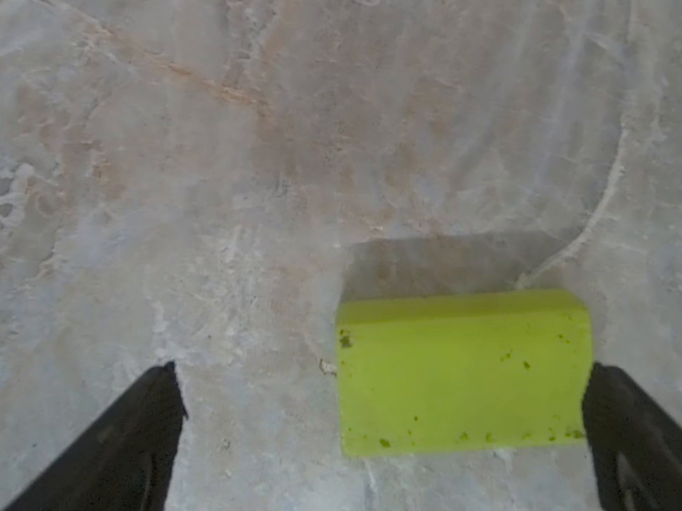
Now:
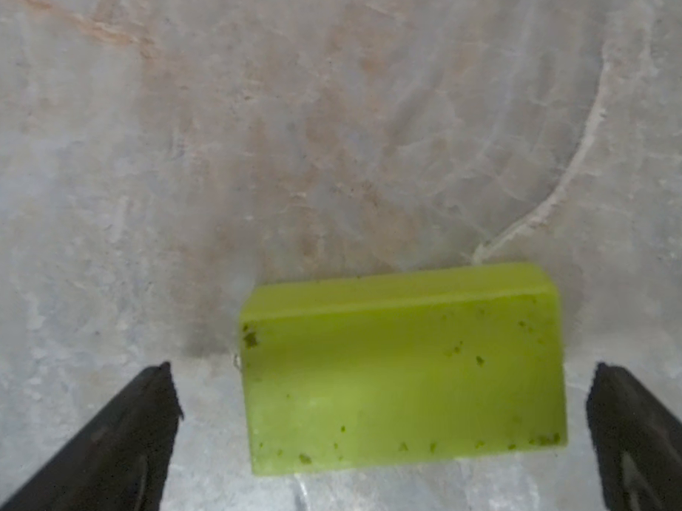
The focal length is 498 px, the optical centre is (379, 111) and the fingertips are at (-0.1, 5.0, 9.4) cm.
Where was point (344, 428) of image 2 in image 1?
[416, 418]
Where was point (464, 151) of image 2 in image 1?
[511, 197]
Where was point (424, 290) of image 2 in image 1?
[478, 310]
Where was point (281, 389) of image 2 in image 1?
[367, 384]
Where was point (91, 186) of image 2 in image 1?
[212, 216]
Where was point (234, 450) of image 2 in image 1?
[316, 441]
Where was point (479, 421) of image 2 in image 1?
[525, 416]
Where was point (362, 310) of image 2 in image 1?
[432, 321]
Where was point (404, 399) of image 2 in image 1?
[465, 396]
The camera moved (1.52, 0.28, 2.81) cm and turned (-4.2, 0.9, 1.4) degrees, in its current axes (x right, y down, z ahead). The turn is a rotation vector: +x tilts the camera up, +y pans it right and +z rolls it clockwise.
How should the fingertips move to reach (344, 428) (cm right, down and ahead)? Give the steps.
In image 1: (416, 418)
Lens distortion: small
Corrected for the turn = (416, 418) rotated by (4.2, -0.9, -1.4) degrees = (414, 369)
Shift in x = 414 - 344 = 70 px
Pixels from centre = 414 - 379 = 35 px
Depth = (focal length * move right - pixels from centre * move ahead) / shift = (498 * 1.52 - 35 * 2.81) / 70 = (756.96 - 98.35) / 70 = 658.61 / 70 = 9.4 cm
Right of the camera ≈ -0.6 cm
Down from the camera ≈ 5.6 cm
From the fingertips = (right, down, depth) - fingertips = (-0.6, 5.6, 9.4) - (-0.1, 5.0, 9.4) = (-0.5, 0.6, 0.0) cm
Between the fingers? yes
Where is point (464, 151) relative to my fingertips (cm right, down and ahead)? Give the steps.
In image 1: (511, 197)
Lens distortion: small
Corrected for the turn = (511, 197) rotated by (4.2, -0.9, -1.4) degrees = (503, 156)
Shift in x = 503 - 464 = 39 px
Pixels from centre = 503 - 379 = 124 px
Depth = (focal length * move right - pixels from centre * move ahead) / shift = (498 * 1.52 - 124 * 2.81) / 39 = (756.96 - 348.44) / 39 = 408.52 / 39 = 10.5 cm
Right of the camera = (x - centre x) * depth / focal length = (464 - 379) * 10.5 / 498 = 1.8 cm
Down from the camera = (y - centre y) * depth / focal length = (151 - 111) * 10.5 / 498 = 0.8 cm
From the fingertips = (right, down, depth) - fingertips = (1.8, 0.8, 10.5) - (-0.1, 5.0, 9.4) = (1.9, -4.2, 1.1) cm
Between the fingers? no
